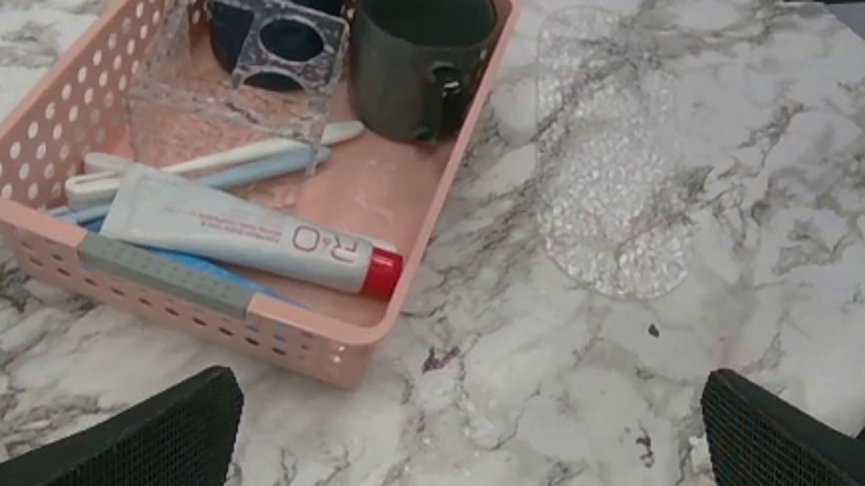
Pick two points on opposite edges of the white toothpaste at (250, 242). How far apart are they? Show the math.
Real size ~ 3.5 cm
Edges: (245, 265), (260, 206)
Size in pixels = sqrt((260 - 245)**2 + (265 - 206)**2) = 61 px
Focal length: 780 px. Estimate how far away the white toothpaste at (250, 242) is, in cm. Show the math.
Depth = focal length * real size / size in pixels = 780 * 3.5 / 61 = 44.8 cm
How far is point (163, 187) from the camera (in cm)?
43.1
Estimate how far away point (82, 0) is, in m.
0.53
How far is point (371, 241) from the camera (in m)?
0.48
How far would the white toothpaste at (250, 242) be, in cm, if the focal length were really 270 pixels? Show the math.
Depth = focal length * real size / size in pixels = 270 * 3.5 / 61 = 15.5 cm
